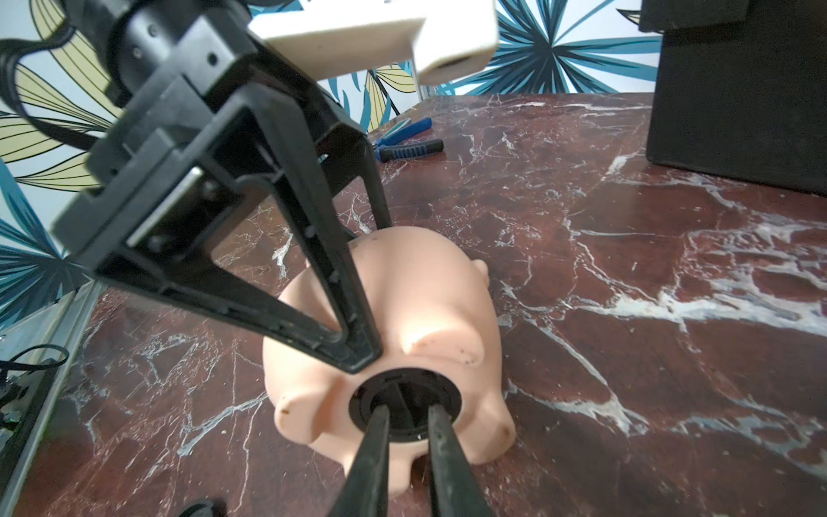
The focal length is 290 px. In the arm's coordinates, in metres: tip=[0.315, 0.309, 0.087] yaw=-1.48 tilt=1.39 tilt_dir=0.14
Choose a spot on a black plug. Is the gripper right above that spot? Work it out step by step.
Black plug: at (405, 398)
Where the gripper would land: (451, 498)
Gap right in the picture ≈ -0.004 m
Gap up in the picture ≈ 0.012 m
Picture right, in the arm's axes = (cos(yaw), sin(yaw)) = (cos(-1.48), sin(-1.48)) = (0.091, -0.996)
Picture up, in the arm's axes = (-sin(yaw), cos(yaw)) = (0.996, 0.091)
Move = gap right · picture right + gap up · picture up = -0.004 · (0.091, -0.996) + 0.012 · (0.996, 0.091) = (0.012, 0.005) m
Goal = tip + move = (0.315, 0.309) + (0.012, 0.005) = (0.327, 0.314) m
Distance to move = √(0.012² + 0.005²) = 0.013 m
Lined up (within 0.02 m)? 0.013 < 0.02, so yes
